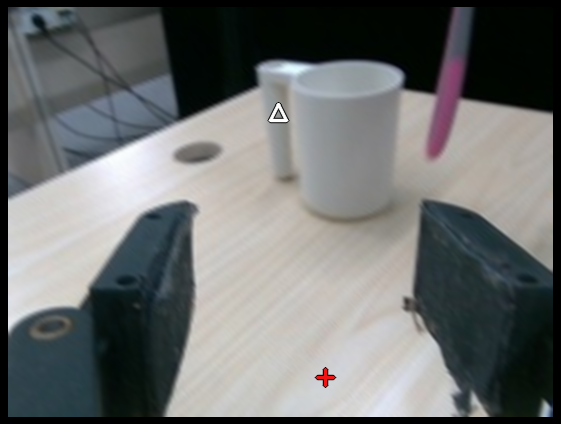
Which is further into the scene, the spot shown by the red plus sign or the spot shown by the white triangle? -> spot shown by the white triangle
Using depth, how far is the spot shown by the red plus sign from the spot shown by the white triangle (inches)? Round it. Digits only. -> 8
